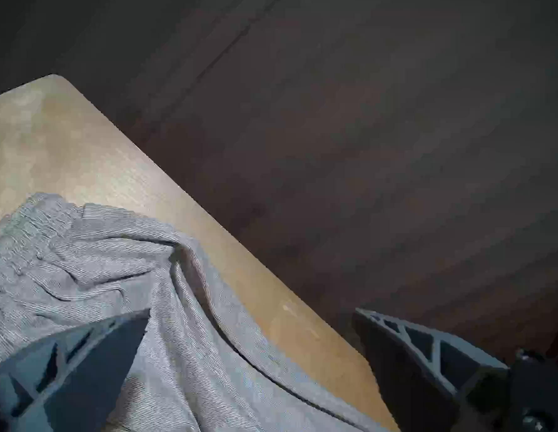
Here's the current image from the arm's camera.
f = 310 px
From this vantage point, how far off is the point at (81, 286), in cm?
~22.2 centimetres.
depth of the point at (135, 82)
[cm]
~85.1 centimetres.
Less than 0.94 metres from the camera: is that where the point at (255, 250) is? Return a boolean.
False
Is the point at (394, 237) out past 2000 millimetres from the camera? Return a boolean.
False
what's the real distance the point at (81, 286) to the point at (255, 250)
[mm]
~957 millimetres.
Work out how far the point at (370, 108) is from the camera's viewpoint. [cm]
~82.7 centimetres.
